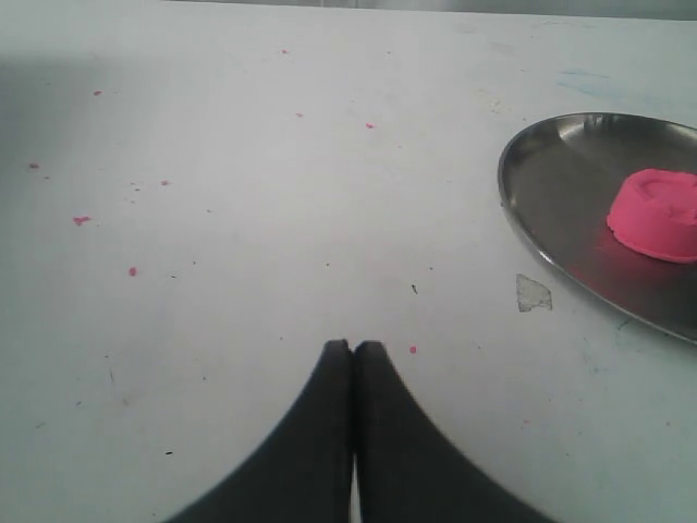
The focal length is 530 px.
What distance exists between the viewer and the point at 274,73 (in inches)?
20.68

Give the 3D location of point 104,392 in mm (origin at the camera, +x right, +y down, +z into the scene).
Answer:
(-109, 70, 243)

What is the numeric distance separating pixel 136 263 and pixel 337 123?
21.8 centimetres

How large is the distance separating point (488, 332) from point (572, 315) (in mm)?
54

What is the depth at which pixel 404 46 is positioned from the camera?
61.6 centimetres

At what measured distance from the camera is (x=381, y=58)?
22.84 inches

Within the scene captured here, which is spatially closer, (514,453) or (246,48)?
(514,453)

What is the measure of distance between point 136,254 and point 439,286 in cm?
17.7

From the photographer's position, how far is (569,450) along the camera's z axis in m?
0.239

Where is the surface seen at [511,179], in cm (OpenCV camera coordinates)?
(12.2, -4.3, 39.8)

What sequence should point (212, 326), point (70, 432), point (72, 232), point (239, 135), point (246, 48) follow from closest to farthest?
point (70, 432), point (212, 326), point (72, 232), point (239, 135), point (246, 48)

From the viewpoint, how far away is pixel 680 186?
14.31 inches

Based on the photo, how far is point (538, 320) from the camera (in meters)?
0.298

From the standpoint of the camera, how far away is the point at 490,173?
41.4cm

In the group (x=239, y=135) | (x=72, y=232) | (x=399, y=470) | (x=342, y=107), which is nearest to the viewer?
(x=399, y=470)

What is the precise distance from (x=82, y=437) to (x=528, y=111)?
0.442 m

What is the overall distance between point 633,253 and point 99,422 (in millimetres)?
325

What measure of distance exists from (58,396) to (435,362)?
175 millimetres

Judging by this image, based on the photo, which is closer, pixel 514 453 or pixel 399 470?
pixel 399 470

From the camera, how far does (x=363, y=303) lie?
0.974ft

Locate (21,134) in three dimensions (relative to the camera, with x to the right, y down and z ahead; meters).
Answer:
(-0.239, -0.075, 0.399)

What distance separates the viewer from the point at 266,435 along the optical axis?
0.233 m

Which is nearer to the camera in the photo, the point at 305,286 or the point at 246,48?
the point at 305,286
